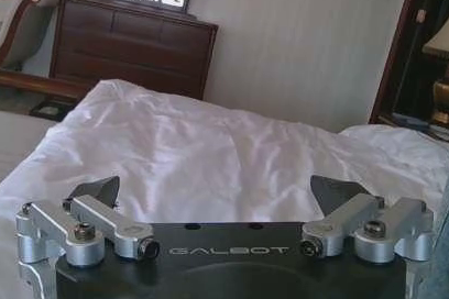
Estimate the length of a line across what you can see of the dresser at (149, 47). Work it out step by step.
Actual size ~ 109.7 cm
Endpoints: (56, 35), (210, 56)
Apparent size = sqrt((210 - 56)**2 + (56 - 35)**2) = 155 px
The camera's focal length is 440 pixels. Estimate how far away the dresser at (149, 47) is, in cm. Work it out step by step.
Depth = focal length * actual size / apparent size = 440 * 109.7 / 155 = 311.4 cm
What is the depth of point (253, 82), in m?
3.602
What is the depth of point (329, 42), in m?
3.577
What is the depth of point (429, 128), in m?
2.310
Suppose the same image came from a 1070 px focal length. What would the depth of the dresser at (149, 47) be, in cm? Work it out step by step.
Depth = focal length * actual size / apparent size = 1070 * 109.7 / 155 = 757.3 cm
